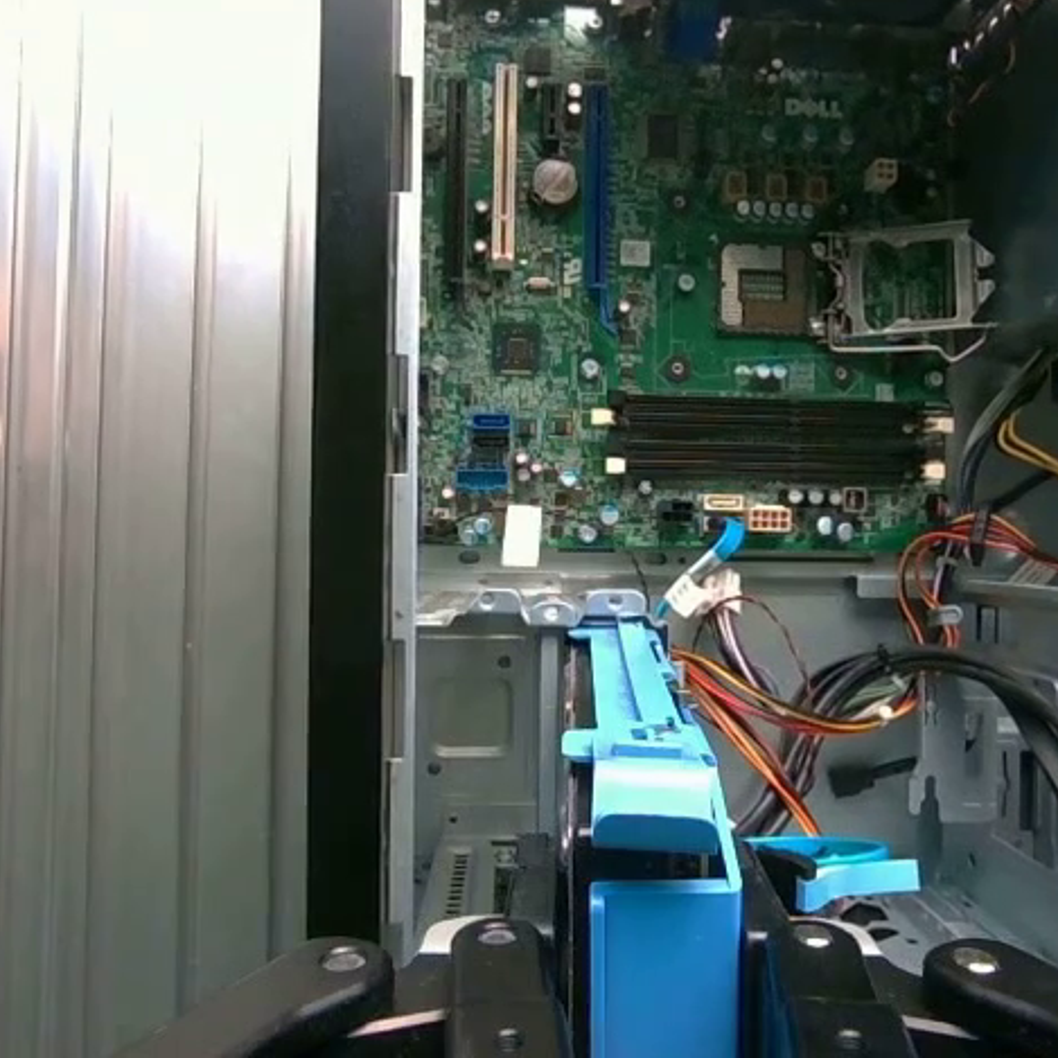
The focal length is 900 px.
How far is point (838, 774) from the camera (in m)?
0.42
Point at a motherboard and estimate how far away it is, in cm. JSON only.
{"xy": [700, 262], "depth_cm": 40.1}
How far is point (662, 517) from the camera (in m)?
0.39
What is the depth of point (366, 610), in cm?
23.3
